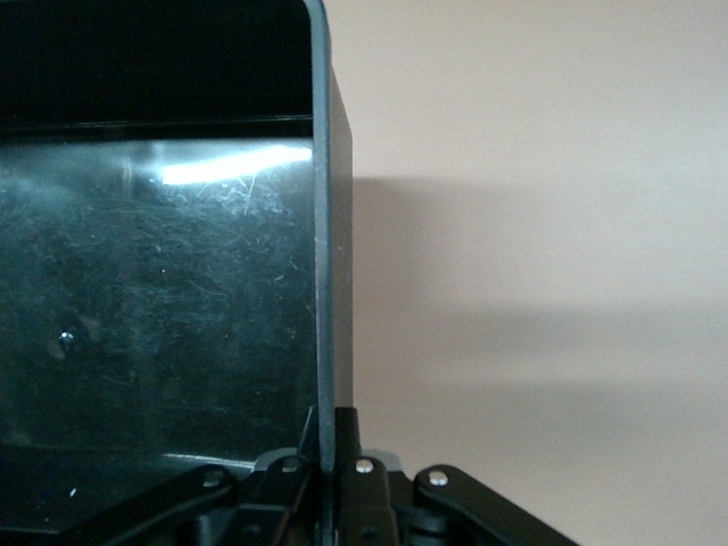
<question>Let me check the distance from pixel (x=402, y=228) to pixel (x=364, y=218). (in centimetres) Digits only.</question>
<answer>2.7</answer>
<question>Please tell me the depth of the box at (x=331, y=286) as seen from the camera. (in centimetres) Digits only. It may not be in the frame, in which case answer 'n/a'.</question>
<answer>10.7</answer>
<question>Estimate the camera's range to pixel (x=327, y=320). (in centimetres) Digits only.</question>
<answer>10.7</answer>
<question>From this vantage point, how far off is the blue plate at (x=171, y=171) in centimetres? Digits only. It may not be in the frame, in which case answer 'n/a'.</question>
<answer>n/a</answer>
